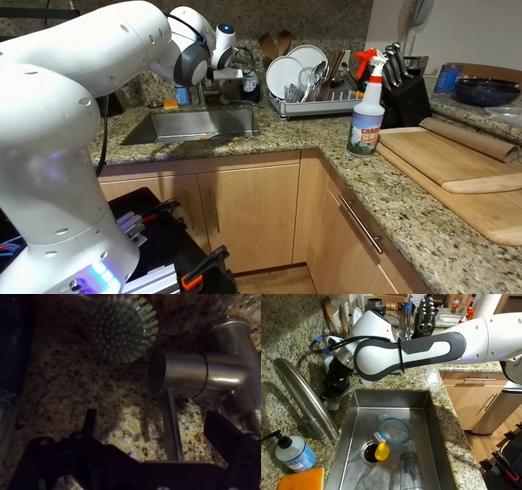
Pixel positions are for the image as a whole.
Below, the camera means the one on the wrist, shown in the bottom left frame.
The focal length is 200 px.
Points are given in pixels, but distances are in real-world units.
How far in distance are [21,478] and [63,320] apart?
0.17 m

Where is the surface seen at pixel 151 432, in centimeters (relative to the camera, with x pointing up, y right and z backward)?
(-4.4, 2.3, -21.9)

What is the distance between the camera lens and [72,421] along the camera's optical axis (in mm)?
199

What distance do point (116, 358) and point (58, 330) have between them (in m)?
0.08

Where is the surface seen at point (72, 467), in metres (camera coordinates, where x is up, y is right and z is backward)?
(-0.044, -0.034, -0.114)

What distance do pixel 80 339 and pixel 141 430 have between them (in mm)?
127

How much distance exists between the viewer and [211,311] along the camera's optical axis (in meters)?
0.21

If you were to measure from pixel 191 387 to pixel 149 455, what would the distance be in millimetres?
80

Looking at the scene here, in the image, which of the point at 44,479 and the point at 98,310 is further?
the point at 98,310

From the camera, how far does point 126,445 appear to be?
20.5 cm

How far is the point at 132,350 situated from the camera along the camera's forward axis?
18.9cm

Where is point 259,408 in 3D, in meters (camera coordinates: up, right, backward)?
(-0.015, 0.114, -0.186)

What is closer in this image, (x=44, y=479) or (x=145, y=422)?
(x=44, y=479)

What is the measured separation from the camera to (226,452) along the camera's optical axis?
13.7cm

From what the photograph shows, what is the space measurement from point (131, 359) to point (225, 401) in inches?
3.95

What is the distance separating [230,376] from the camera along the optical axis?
192 millimetres

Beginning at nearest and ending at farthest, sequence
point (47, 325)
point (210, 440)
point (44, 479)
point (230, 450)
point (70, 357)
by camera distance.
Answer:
point (44, 479) → point (230, 450) → point (210, 440) → point (47, 325) → point (70, 357)

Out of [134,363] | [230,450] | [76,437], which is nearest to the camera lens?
[76,437]

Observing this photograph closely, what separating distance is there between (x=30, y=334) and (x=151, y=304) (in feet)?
0.39

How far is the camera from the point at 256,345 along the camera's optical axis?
0.27m

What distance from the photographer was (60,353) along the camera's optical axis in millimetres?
231

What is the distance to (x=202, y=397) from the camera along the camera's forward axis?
0.20m

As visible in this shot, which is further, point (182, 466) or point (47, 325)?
point (47, 325)
